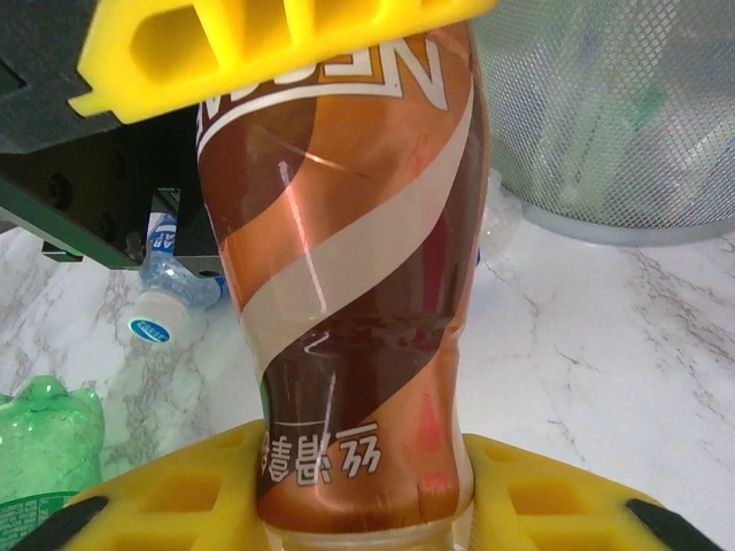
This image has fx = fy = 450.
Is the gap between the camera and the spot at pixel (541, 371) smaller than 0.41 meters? Yes.
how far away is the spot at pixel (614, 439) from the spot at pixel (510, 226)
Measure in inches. 6.3 inches or so.
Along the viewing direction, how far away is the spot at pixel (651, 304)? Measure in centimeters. Maybe 26.0 centimeters.
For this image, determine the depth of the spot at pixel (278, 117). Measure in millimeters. 62 millimeters or so.
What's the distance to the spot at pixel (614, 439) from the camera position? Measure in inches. I'd say 8.5 inches.
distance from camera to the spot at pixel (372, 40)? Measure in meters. It's 0.060 meters away.
